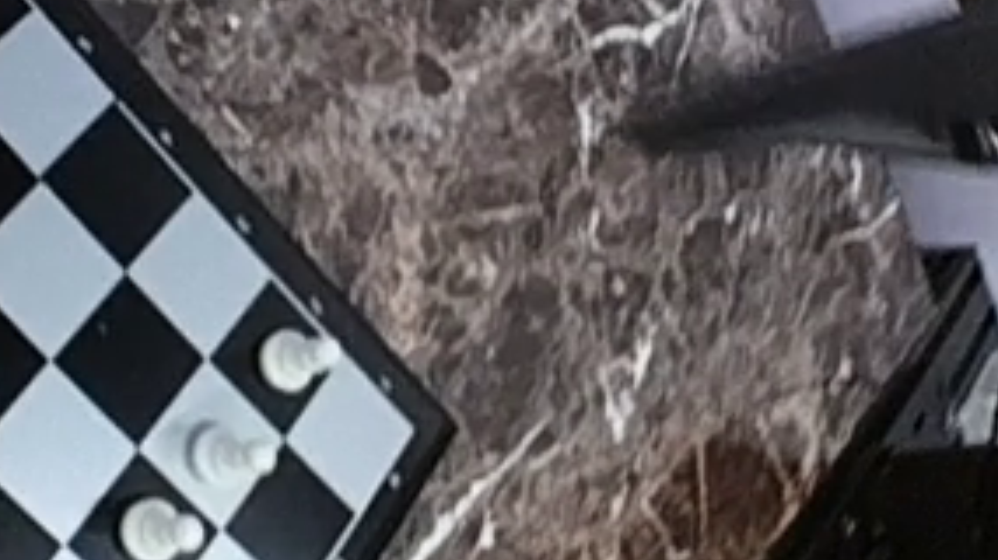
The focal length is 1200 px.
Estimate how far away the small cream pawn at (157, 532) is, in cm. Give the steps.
Physical size ~ 2.1 cm
Edge pixels: (117, 532), (204, 532)
Apparent size = 204 - 117 = 87 px
Depth = focal length * physical size / apparent size = 1200 * 2.1 / 87 = 29.0 cm
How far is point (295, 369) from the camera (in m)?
0.319
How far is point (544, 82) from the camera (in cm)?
44.4
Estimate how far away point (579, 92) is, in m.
0.456
